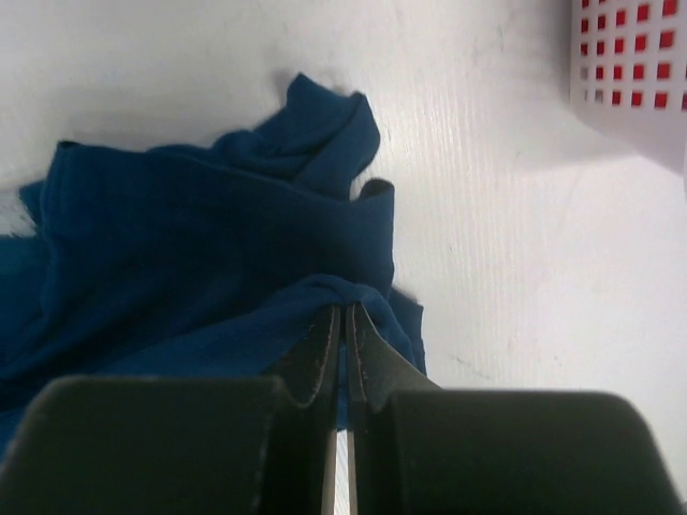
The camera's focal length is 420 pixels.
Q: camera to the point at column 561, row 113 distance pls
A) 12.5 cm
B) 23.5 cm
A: B
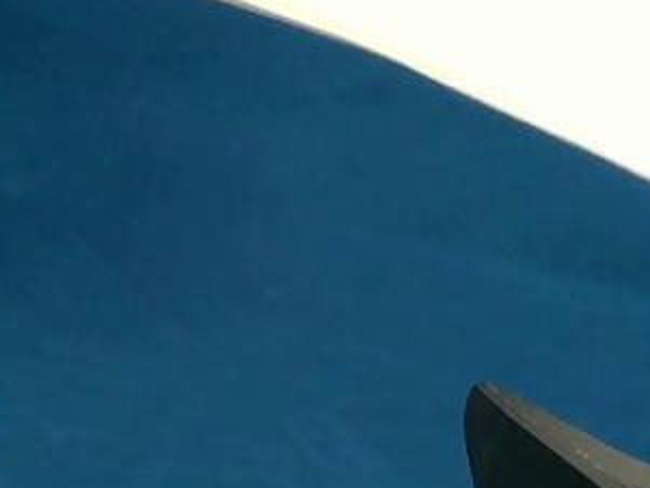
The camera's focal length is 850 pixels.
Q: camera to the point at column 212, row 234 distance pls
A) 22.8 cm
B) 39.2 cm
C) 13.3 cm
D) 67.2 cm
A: A
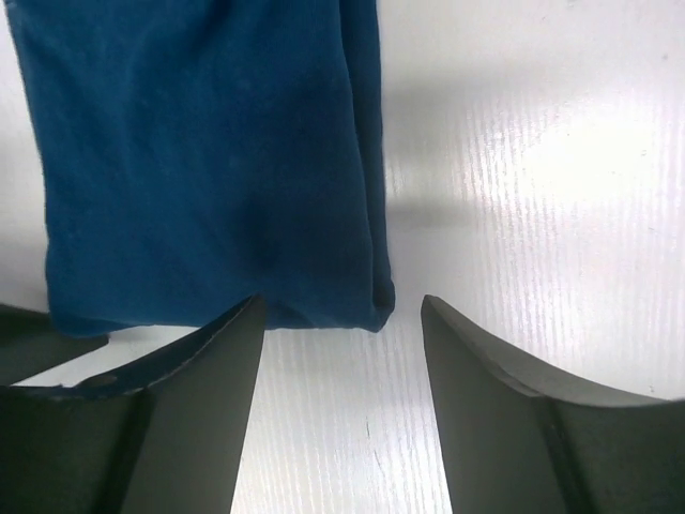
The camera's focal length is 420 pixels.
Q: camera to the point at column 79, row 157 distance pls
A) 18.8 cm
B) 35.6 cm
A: A
